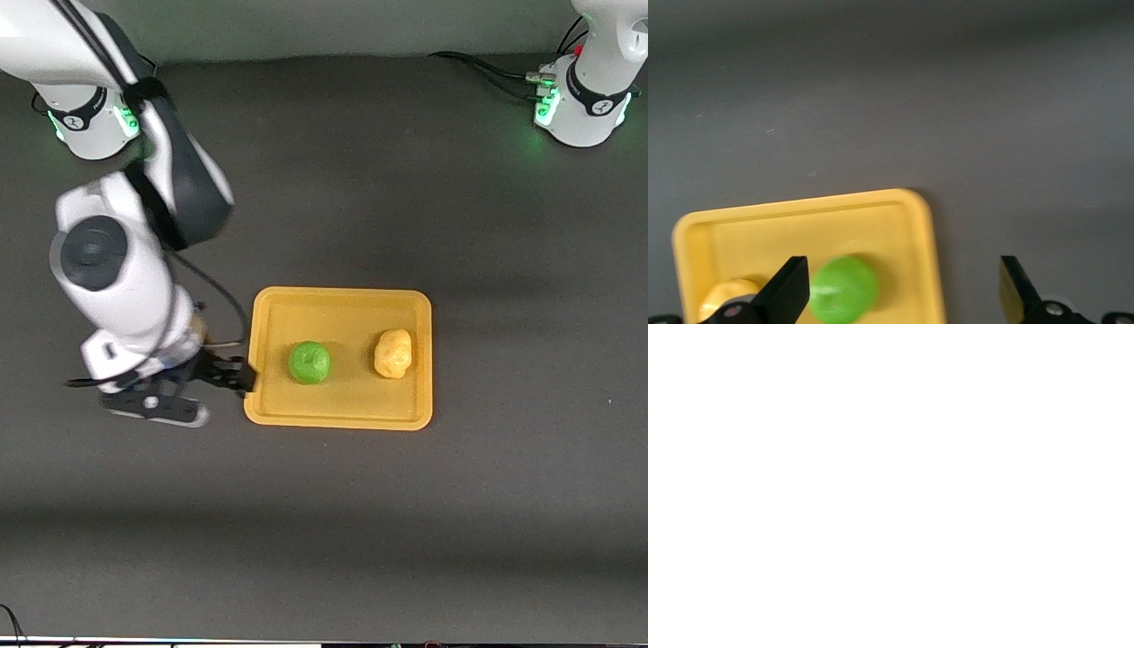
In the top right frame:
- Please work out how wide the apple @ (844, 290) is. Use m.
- The real-world width of the apple @ (844, 290) is close to 0.078 m.
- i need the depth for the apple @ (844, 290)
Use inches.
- In camera coordinates, the apple @ (844, 290) has a depth of 13.6 in.
